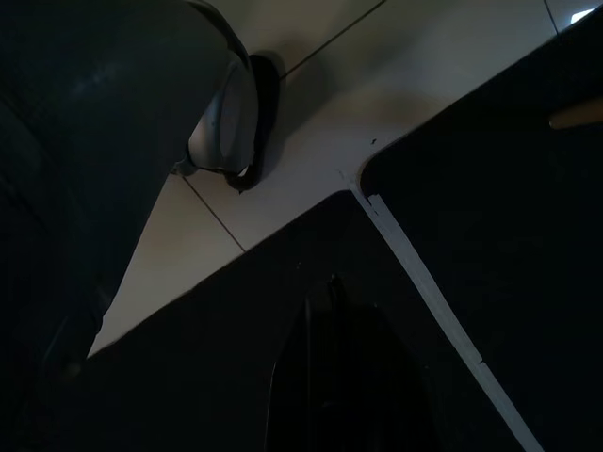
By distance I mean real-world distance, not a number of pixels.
[INFO] direct distance the spot at pixel 297,56–the spot at pixel 538,43: 36.7 centimeters
[INFO] direct distance the spot at pixel 462,61–the spot at pixel 280,41: 28.0 centimeters
[INFO] direct distance the spot at pixel 394,72–the spot at pixel 490,346: 52.8 centimeters
[INFO] camera range to the spot at pixel 490,346: 71.4 centimeters
